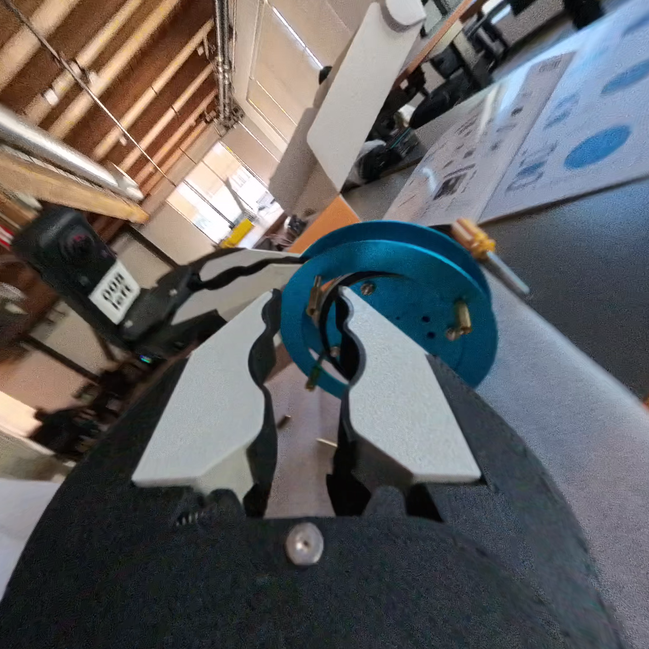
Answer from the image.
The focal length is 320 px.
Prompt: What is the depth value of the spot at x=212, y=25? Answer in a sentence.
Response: The spot at x=212, y=25 appears at a camera distance of 484.0 centimeters.

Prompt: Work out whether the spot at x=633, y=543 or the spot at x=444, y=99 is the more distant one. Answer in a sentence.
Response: Between the spot at x=633, y=543 and the spot at x=444, y=99, the greater distance from the camera belongs to the spot at x=444, y=99.

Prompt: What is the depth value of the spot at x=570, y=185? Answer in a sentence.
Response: The spot at x=570, y=185 appears at a camera distance of 25.0 centimeters.

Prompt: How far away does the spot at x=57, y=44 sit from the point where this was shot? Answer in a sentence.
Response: From the viewpoint of this photo, the spot at x=57, y=44 is 303.1 centimeters away.

